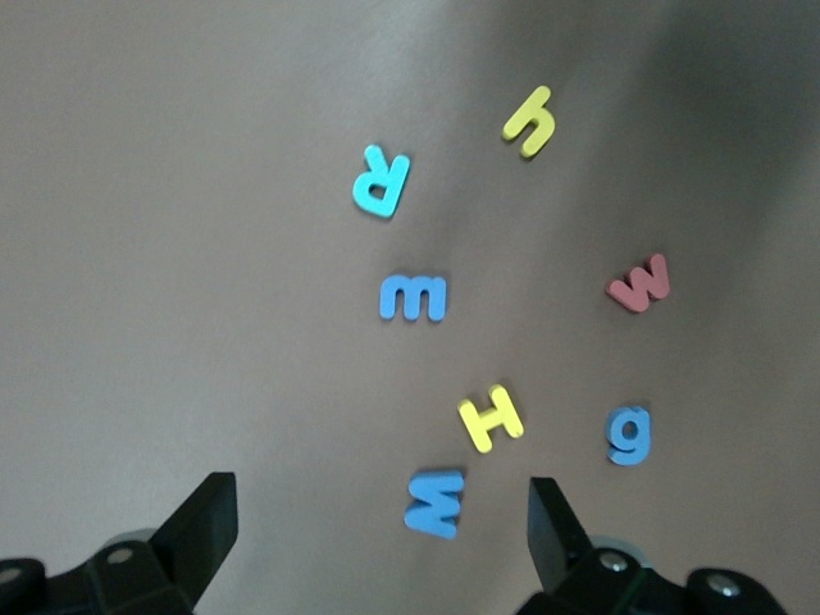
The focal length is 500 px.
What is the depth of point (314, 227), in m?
0.277
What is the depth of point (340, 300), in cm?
28.2
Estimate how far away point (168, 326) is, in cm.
27.9
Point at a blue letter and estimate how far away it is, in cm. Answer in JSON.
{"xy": [393, 285], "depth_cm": 27.6}
